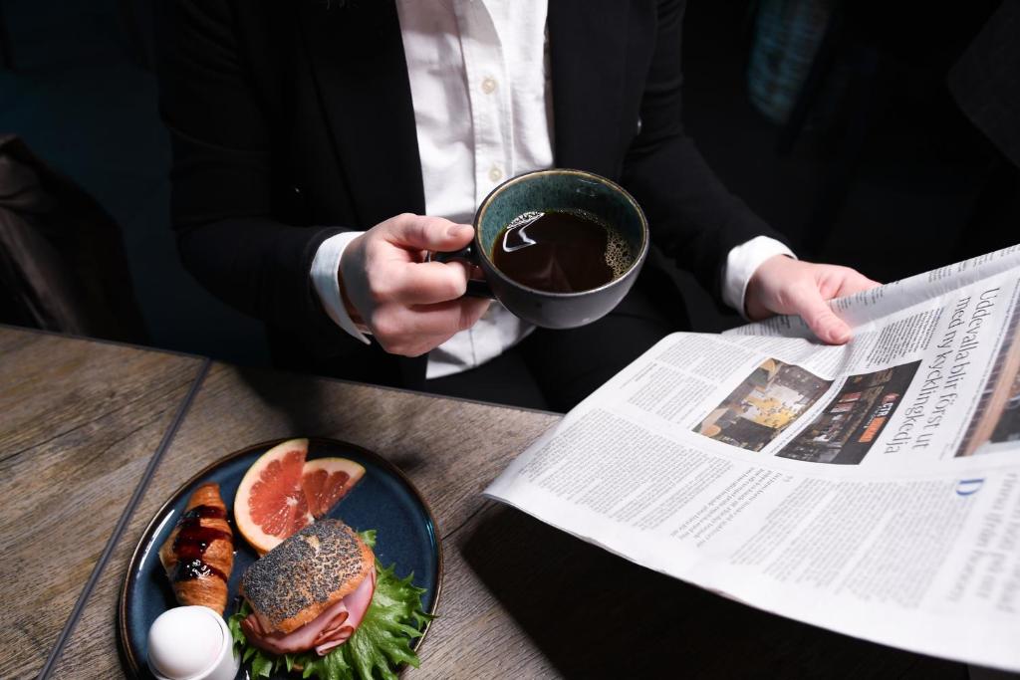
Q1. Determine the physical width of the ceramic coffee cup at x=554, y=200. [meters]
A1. 0.102

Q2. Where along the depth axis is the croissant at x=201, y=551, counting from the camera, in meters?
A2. 0.567

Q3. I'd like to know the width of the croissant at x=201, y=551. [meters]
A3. 0.048

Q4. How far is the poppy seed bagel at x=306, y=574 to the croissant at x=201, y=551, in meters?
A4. 0.072

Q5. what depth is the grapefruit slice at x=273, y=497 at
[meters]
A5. 0.617

